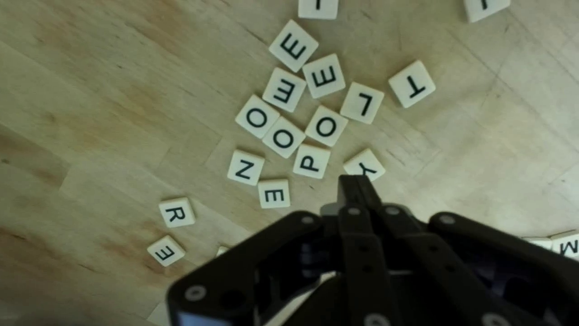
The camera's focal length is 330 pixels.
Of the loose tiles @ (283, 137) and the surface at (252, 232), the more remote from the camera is the surface at (252, 232).
